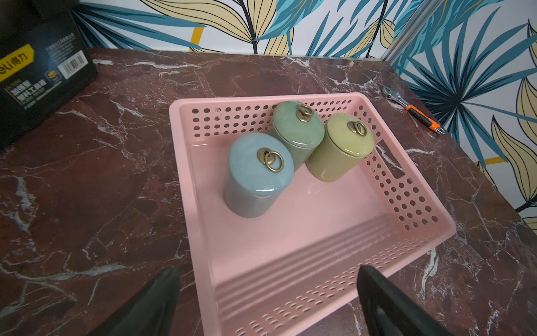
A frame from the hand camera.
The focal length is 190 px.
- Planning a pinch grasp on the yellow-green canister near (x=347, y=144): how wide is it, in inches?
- 2.6 in
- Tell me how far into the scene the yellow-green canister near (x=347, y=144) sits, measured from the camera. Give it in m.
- 0.270 m
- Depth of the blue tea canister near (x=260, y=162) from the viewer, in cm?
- 20.8 cm
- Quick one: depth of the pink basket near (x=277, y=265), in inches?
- 10.0 in
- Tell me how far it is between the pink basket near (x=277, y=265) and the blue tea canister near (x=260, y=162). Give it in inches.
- 5.4 in
